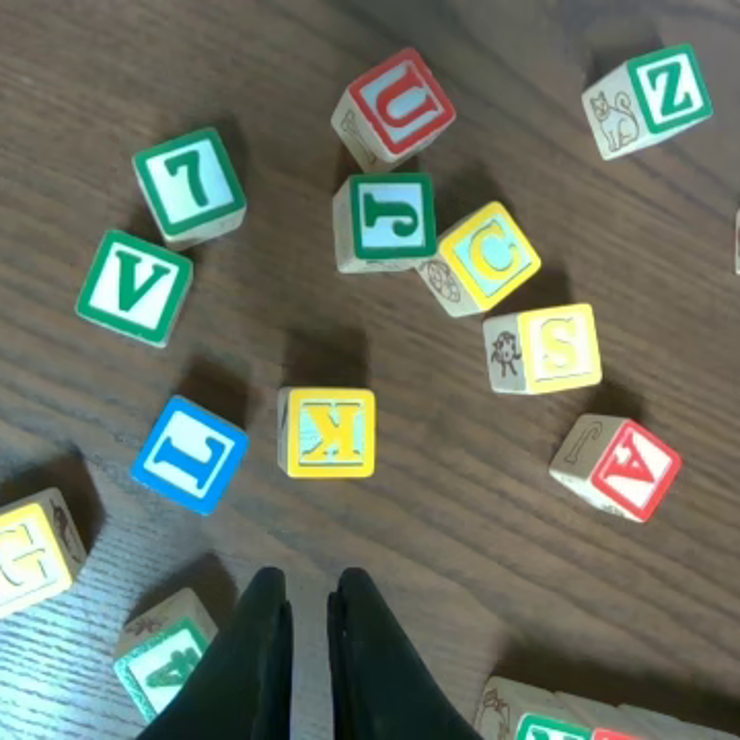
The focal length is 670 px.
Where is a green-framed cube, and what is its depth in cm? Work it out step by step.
Position in the image: (138, 280)
Edge pixels: (91, 271), (179, 306)
Size in pixels = √((179 - 91)² + (306 - 271)²) = 95 px
Real size ≈ 3.0 cm
Depth = focal length · real size / size in pixels = 670 · 3.0 / 95 = 21.2 cm
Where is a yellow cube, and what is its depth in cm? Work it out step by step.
Position in the image: (325, 414)
Edge pixels: (278, 433), (375, 433)
Size in pixels = 375 - 278 = 97 px
Real size ≈ 3.3 cm
Depth = focal length · real size / size in pixels = 670 · 3.3 / 97 = 22.8 cm
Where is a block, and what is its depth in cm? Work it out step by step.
Position in the image: (19, 553)
Edge pixels: (0, 508), (40, 600)
Size in pixels = √((40 - 0)² + (600 - 508)²) = 100 px
Real size ≈ 3.2 cm
Depth = focal length · real size / size in pixels = 670 · 3.2 / 100 = 21.4 cm
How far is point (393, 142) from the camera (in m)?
0.23
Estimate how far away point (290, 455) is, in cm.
22.6
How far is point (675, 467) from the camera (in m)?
0.25
